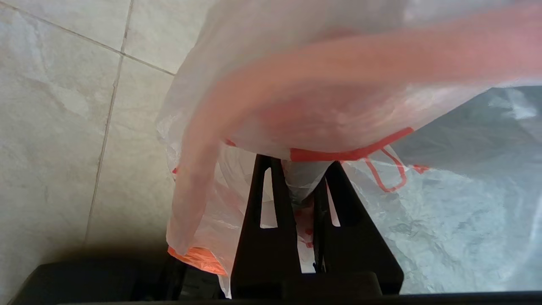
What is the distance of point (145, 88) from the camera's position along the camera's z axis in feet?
1.190

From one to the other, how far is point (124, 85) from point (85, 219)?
10.58 inches

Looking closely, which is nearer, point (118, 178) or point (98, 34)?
point (98, 34)

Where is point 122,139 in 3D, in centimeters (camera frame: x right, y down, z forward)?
(-21.3, -2.3, 40.3)

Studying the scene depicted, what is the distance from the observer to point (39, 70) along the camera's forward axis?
1.120ft

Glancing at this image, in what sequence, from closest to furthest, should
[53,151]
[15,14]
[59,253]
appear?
[15,14] < [53,151] < [59,253]

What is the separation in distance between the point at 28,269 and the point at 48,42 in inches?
17.88

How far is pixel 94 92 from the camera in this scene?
361 millimetres

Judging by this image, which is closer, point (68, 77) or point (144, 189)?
point (68, 77)

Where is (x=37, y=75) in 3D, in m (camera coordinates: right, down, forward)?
(-0.287, -0.098, 0.345)

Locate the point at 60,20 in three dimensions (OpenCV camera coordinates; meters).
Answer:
(-0.233, -0.151, 0.311)

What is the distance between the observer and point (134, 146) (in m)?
0.412

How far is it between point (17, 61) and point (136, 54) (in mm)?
141

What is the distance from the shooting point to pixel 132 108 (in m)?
0.377

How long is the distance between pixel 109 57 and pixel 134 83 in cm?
3.9

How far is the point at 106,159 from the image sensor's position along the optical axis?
420 millimetres

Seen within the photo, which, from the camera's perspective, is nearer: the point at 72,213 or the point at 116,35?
the point at 116,35

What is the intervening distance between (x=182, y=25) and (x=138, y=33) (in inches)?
2.05

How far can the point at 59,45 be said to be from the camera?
32.6 centimetres

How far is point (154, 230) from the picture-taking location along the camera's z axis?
51.0 cm

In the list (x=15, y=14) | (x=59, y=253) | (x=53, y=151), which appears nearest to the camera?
(x=15, y=14)

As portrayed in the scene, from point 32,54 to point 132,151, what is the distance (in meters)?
0.161

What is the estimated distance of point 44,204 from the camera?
0.453m
